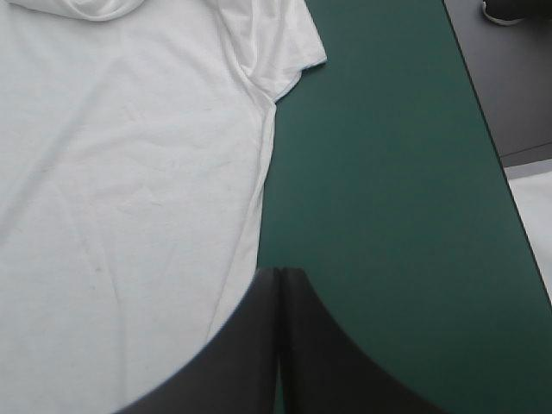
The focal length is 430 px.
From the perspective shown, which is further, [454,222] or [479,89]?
[479,89]

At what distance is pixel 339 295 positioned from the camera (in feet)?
1.15

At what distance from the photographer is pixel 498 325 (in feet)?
1.15

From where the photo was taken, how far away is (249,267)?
352mm

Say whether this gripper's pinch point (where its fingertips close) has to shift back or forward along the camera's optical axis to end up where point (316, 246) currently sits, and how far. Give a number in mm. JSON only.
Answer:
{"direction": "forward", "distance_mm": 236}

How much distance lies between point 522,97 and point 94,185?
1311 millimetres

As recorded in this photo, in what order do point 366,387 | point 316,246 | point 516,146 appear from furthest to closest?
point 516,146, point 316,246, point 366,387

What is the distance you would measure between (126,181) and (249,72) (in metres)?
0.14

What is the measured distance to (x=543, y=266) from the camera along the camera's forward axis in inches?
17.17

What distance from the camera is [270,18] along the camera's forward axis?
1.291 feet

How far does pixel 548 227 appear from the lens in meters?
0.45

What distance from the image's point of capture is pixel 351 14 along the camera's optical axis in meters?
0.40

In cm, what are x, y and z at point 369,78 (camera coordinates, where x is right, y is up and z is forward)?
(8.6, 9.9, 39.0)

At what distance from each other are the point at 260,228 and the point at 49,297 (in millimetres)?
177

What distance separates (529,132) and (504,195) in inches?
41.80

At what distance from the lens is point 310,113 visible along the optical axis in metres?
0.38

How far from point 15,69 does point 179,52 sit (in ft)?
0.48

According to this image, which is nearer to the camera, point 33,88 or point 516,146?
point 33,88

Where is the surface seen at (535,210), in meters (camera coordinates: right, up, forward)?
(0.275, -0.024, 0.455)

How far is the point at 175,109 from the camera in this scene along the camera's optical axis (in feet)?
1.25

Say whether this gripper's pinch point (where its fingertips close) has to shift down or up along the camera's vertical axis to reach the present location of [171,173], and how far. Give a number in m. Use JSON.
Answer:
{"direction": "up", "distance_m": 0.044}

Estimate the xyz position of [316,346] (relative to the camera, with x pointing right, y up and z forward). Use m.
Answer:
(0.008, -0.030, 0.080)

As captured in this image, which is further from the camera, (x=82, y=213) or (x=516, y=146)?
(x=516, y=146)

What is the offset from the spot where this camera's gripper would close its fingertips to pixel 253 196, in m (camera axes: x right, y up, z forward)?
(-0.020, 0.024, 0.241)

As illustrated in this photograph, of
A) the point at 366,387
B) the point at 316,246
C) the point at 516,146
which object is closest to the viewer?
the point at 366,387

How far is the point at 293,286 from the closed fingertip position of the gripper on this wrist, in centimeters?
1.9

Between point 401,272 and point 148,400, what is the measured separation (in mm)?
322
